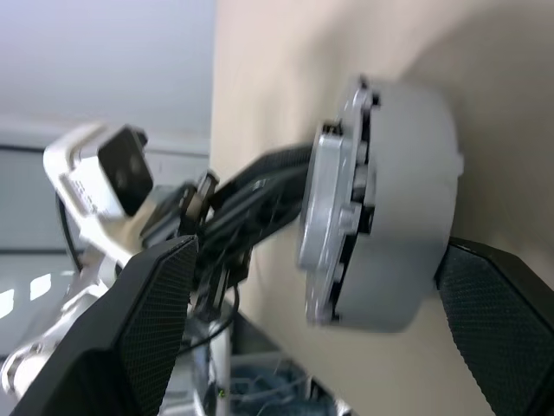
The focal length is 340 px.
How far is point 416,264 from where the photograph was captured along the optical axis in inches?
3.42

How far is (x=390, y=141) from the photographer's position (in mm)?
91

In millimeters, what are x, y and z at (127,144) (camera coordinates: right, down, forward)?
(-75, -33, 175)

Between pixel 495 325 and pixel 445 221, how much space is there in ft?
0.098

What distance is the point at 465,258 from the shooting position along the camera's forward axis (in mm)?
80

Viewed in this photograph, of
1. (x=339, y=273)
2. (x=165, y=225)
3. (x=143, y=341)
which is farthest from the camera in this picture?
(x=165, y=225)

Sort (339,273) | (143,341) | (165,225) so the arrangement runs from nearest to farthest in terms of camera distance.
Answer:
1. (143,341)
2. (339,273)
3. (165,225)

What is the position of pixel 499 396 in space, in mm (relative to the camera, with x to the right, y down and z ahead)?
(46, 38, 68)

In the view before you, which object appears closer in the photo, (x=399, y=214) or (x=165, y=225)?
(x=399, y=214)

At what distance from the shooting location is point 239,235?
158 mm

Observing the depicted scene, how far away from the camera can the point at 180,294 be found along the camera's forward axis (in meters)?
0.085

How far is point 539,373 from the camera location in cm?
6.0

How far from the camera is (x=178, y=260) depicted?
0.279 ft

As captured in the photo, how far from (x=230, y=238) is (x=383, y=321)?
0.085 meters

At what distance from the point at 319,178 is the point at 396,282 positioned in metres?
0.034

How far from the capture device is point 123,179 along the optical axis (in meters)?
0.168

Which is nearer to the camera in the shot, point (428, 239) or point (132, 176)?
point (428, 239)

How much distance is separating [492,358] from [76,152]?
0.559 feet

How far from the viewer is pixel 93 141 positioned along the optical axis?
0.527 ft

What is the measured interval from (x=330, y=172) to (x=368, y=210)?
0.044 ft

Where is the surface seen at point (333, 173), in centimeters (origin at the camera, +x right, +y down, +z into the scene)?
(1.5, -0.9, 8.7)

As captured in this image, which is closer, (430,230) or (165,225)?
(430,230)
